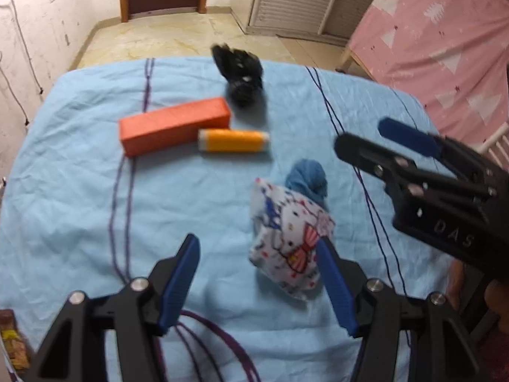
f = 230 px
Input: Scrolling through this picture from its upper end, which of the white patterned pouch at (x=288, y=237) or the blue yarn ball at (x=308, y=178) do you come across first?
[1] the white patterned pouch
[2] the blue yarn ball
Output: 2
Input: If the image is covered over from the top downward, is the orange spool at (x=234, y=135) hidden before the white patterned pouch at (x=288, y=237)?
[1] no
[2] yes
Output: 2
